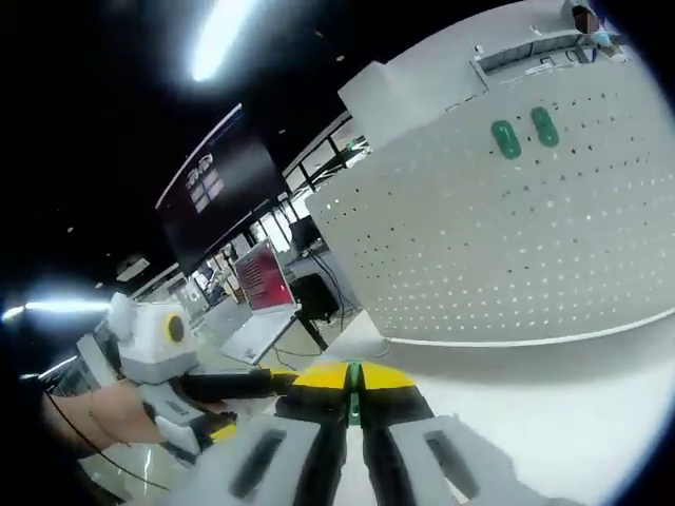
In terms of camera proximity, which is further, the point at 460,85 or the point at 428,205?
the point at 460,85

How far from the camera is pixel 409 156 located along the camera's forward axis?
260mm

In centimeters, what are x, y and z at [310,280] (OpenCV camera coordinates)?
(-47.8, 25.8, 259.7)

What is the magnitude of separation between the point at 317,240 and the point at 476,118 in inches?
114.73

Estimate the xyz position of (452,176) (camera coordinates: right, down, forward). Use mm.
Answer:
(124, -101, 239)

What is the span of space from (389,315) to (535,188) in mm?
365

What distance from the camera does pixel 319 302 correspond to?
102.97 inches

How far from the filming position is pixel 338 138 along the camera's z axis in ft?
12.45

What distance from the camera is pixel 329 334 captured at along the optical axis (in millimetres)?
2321

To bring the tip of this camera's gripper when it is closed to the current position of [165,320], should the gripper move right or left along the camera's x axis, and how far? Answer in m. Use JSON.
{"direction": "left", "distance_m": 0.164}

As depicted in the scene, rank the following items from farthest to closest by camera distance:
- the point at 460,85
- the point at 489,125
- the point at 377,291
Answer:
1. the point at 460,85
2. the point at 377,291
3. the point at 489,125

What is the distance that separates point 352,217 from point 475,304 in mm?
249

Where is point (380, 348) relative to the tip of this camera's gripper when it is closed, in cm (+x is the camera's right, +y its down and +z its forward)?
(5.7, 15.6, 36.9)

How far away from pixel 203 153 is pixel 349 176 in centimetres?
58.1

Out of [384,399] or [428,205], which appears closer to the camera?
[384,399]

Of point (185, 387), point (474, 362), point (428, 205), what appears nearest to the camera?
point (185, 387)

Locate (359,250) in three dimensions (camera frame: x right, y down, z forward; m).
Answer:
(0.015, -0.016, 0.411)

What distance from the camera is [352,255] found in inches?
16.95

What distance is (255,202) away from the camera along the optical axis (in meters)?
0.58

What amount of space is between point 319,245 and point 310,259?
1.070 feet

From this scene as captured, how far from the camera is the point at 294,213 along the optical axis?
5726 mm

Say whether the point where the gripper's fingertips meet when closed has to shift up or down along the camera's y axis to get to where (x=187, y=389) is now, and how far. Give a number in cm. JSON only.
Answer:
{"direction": "down", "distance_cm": 6.3}

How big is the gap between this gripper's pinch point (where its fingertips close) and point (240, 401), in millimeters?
158

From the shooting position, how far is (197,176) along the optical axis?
588 millimetres

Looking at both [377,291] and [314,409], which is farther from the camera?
[377,291]

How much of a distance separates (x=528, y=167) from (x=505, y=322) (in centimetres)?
23.6

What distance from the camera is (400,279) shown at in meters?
0.39
